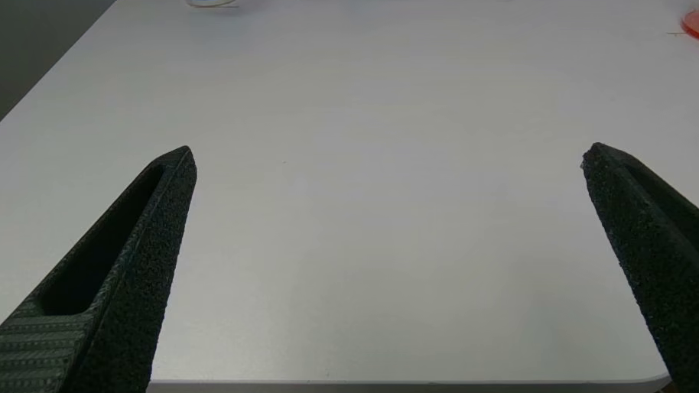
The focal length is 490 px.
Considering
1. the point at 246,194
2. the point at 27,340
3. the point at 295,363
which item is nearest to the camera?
the point at 27,340

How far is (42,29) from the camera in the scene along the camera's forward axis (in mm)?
842

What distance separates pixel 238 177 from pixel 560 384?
0.209m

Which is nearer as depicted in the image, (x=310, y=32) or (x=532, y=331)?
(x=532, y=331)

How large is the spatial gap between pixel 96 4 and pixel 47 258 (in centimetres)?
68.1

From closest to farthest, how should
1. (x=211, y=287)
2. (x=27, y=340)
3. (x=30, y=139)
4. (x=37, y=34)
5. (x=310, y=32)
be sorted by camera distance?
(x=27, y=340), (x=211, y=287), (x=30, y=139), (x=310, y=32), (x=37, y=34)

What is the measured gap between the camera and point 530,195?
11.34 inches

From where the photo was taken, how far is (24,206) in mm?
298

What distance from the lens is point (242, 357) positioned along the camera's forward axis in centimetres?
22.3

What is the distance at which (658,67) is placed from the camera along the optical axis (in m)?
0.384

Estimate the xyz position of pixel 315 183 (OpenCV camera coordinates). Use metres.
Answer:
(-0.021, -0.009, 0.304)

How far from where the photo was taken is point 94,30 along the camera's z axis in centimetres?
47.4

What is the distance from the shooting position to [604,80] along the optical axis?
1.228ft

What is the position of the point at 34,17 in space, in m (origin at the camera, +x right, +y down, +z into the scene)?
(-0.537, -0.304, 0.828)

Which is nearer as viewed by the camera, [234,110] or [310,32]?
[234,110]

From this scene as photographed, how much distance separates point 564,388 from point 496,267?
64mm

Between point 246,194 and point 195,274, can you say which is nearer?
point 195,274

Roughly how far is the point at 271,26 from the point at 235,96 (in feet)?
0.405

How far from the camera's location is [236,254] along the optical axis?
265 mm

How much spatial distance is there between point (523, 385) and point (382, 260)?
0.088m

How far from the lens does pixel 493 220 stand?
275mm

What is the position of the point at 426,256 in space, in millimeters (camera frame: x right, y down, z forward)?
(40, 31, 259)

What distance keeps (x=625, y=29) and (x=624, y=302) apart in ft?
1.018
